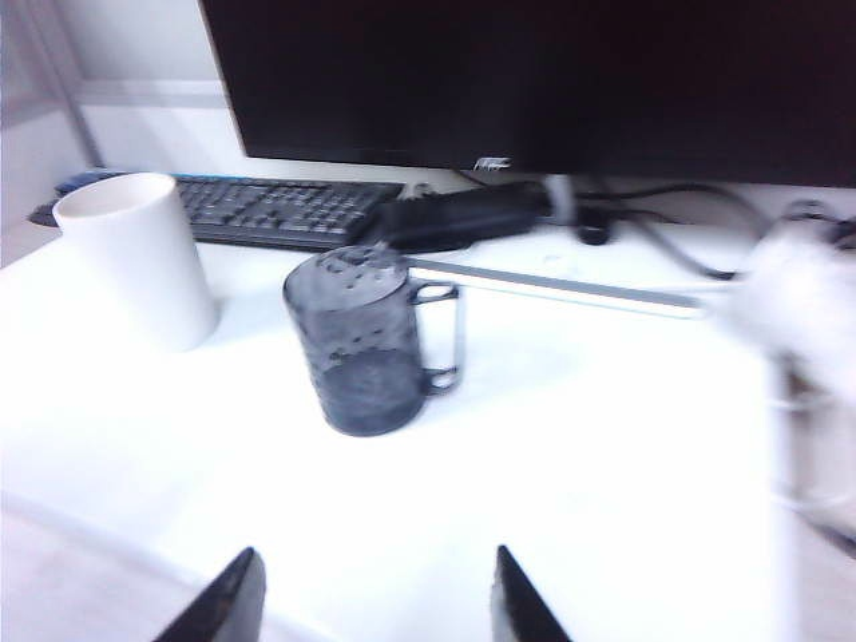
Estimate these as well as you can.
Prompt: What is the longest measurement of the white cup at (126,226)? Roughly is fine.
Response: 135 millimetres

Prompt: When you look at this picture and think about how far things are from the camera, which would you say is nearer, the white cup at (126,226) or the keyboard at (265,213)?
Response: the white cup

